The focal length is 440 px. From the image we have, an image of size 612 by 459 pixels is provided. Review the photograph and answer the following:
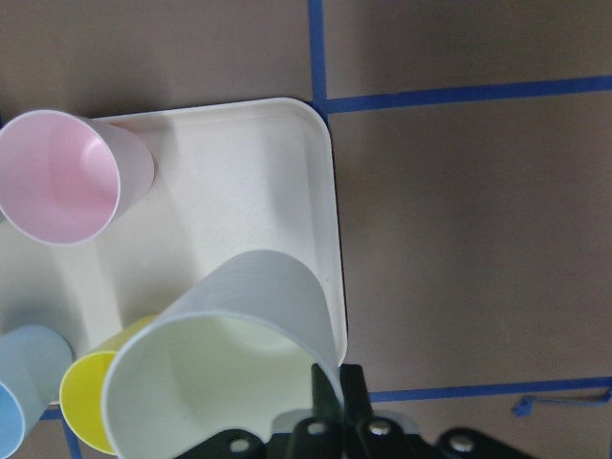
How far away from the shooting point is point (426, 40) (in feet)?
1.005

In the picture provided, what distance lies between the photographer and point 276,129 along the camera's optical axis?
0.321 m

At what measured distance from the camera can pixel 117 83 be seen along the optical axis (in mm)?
318

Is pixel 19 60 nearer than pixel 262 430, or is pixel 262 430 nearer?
pixel 262 430

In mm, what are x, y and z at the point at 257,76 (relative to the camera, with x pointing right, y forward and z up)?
(-36, 315, 110)

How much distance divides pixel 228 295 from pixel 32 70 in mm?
274

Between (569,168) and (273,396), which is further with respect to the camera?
(569,168)

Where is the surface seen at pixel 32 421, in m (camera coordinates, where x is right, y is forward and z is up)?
(-0.192, 0.306, -0.132)

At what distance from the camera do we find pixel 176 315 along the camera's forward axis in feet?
0.460

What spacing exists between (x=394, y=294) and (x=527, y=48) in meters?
0.201

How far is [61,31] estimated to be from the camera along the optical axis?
0.310 metres

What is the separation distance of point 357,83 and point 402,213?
101 millimetres

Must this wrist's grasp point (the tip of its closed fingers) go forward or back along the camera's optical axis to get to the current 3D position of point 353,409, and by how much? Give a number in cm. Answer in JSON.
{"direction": "back", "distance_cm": 3.4}

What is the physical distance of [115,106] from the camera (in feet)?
1.057

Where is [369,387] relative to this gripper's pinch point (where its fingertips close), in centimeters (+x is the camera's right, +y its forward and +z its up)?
(3.9, 21.5, -7.5)

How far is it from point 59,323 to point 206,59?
0.242 metres

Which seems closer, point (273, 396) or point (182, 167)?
point (273, 396)

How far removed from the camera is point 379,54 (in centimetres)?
30.9

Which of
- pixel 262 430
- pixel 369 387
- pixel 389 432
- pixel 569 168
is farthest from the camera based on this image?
pixel 369 387

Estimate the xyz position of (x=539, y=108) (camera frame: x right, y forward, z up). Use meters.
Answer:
(0.165, 0.316, 0.088)

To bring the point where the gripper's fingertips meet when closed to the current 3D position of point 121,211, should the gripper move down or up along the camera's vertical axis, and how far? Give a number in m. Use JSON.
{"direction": "up", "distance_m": 0.070}

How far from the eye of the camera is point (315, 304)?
18.4 centimetres

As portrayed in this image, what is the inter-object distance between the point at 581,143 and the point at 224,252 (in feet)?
0.910

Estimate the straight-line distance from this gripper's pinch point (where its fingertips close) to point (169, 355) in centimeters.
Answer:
7.2

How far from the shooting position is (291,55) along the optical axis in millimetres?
311

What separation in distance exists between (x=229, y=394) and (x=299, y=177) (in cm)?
17.7

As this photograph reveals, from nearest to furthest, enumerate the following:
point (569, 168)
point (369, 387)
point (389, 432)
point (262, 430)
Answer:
point (389, 432) → point (262, 430) → point (569, 168) → point (369, 387)
